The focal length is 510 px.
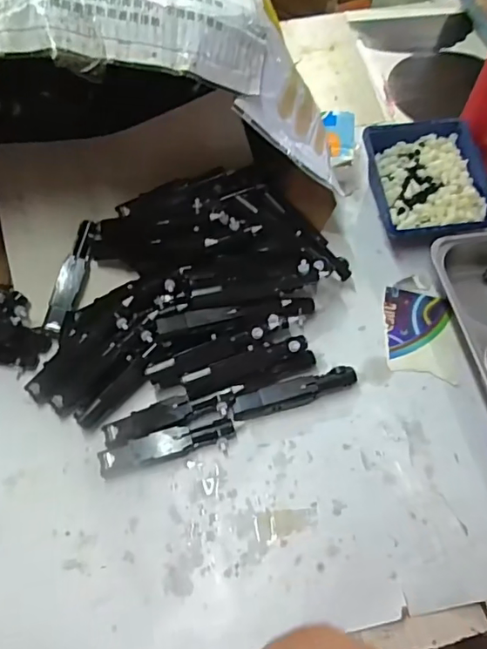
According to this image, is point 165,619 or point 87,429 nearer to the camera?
point 165,619

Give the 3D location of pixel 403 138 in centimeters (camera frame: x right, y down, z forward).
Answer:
(17.8, -20.8, 57.2)

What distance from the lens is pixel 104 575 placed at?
0.412 m

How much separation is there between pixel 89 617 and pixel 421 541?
0.270m

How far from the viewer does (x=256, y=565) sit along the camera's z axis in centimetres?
41.5

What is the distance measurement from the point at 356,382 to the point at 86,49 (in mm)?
349

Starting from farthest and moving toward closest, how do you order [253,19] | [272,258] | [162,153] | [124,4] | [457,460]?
[162,153]
[272,258]
[457,460]
[253,19]
[124,4]

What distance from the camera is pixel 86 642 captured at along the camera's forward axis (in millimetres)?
389

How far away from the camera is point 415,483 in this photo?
44.1cm

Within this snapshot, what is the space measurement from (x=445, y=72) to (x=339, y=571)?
0.674 metres

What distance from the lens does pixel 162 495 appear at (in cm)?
44.2

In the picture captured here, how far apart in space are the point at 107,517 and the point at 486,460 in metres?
0.327

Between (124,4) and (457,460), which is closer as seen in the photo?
(124,4)

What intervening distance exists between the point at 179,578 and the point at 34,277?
0.315 meters

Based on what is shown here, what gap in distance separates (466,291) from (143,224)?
347mm

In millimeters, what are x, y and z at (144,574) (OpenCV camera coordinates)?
(-80, 201, 413)

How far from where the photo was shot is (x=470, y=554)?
409 millimetres

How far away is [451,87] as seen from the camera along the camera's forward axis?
73.4 cm

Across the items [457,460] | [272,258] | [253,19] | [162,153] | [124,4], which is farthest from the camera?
[162,153]

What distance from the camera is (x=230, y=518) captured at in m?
0.434

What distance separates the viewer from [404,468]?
0.448m

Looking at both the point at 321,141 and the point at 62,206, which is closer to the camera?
the point at 321,141

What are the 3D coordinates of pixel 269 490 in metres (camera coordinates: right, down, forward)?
(0.023, 0.143, 0.445)
